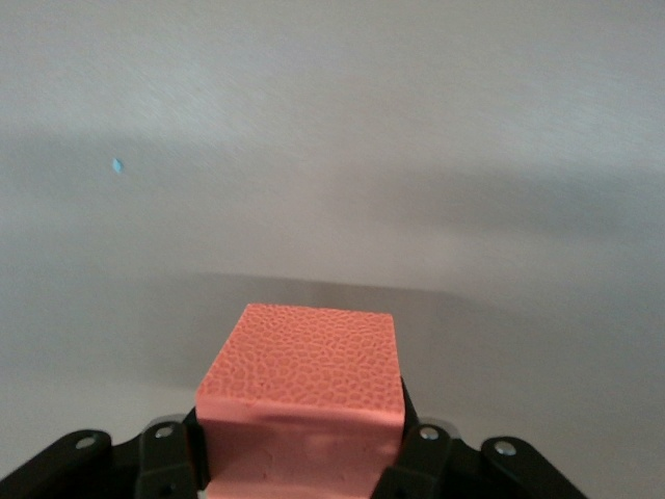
**Question:** So how far away from us is the spot at 629,157 in this picture, in millimetres?
**Answer:** Maybe 194 millimeters.

**Question:** How far does the camera sit from the orange block located at 307,364, in millimetres?
**Answer:** Roughly 127 millimeters from the viewpoint.

**Question:** What distance separates the spot at 186,337 from the camera, in millimetres?
**Answer:** The camera is 238 millimeters from the spot at 186,337.

**Question:** Report the depth value at the spot at 303,169. (Unit: millimetres)
**Answer:** The camera is 208 millimeters from the spot at 303,169.

**Question:** Who is nearer to the camera, the spot at 299,55 or the spot at 153,371?
**Answer:** Closer: the spot at 299,55

**Question:** Tell me the distance between the camera and the spot at 454,408. (Unit: millimetres)
**Answer:** Approximately 234 millimeters.

